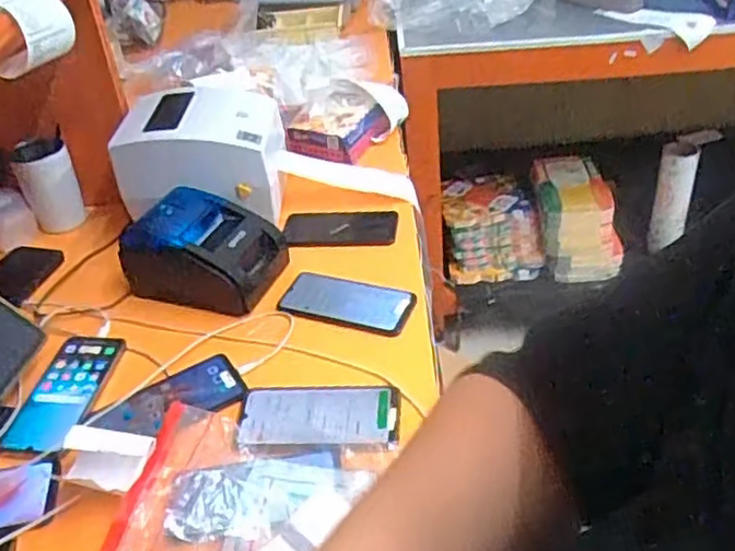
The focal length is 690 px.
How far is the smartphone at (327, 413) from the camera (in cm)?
72.5
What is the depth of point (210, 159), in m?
0.962
